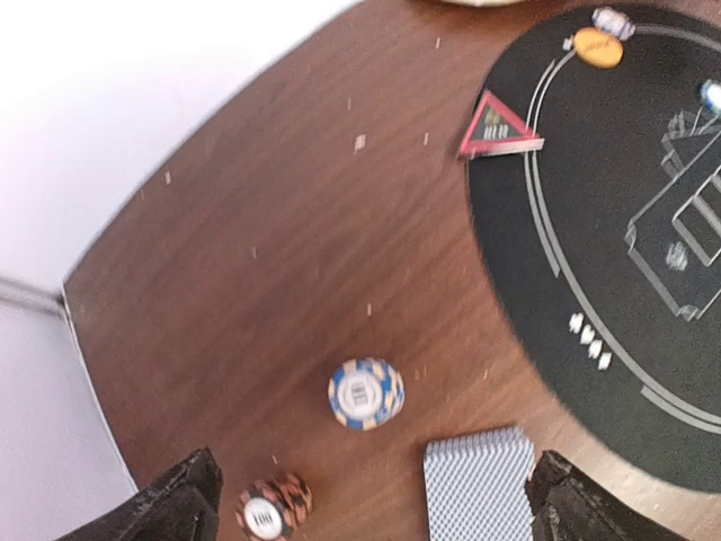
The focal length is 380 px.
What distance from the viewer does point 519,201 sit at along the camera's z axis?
255 mm

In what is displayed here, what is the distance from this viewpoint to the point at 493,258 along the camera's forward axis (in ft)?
0.816

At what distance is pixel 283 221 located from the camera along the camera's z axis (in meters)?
0.302

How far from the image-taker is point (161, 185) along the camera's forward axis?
0.359 m

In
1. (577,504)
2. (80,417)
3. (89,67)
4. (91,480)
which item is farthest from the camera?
(80,417)

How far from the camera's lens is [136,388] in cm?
29.8

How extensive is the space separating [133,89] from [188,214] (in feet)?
0.474

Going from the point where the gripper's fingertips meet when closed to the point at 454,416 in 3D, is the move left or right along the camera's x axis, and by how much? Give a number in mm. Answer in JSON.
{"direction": "right", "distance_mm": 53}

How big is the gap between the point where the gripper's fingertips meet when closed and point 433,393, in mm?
151

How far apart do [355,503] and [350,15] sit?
0.475 m

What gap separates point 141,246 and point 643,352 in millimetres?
448

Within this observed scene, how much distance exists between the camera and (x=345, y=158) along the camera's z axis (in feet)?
0.996

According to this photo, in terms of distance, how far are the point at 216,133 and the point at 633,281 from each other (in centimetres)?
40.1

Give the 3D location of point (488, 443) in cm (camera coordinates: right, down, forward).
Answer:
(7.1, 9.7, 20.7)

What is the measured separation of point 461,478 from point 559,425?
0.072 metres

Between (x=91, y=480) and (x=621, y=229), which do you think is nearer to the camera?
(x=621, y=229)

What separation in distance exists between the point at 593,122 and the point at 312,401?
1.014ft

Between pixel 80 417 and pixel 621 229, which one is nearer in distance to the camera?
pixel 621 229

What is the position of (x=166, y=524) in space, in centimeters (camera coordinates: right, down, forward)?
(-4.5, 5.4, 6.4)

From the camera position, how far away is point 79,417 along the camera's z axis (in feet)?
1.020

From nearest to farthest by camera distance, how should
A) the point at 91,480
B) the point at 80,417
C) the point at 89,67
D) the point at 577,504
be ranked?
the point at 577,504
the point at 89,67
the point at 91,480
the point at 80,417

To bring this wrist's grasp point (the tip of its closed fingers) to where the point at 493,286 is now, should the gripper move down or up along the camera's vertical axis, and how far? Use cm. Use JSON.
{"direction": "up", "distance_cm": 4.9}

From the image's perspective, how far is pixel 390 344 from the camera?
0.831ft

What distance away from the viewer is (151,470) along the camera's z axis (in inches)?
10.72

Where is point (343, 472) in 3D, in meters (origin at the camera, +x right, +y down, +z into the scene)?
(-0.019, 0.131, 0.237)

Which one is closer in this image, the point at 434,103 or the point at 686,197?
the point at 686,197

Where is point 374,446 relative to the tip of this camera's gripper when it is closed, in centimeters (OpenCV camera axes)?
(0.2, 5.7, 14.4)
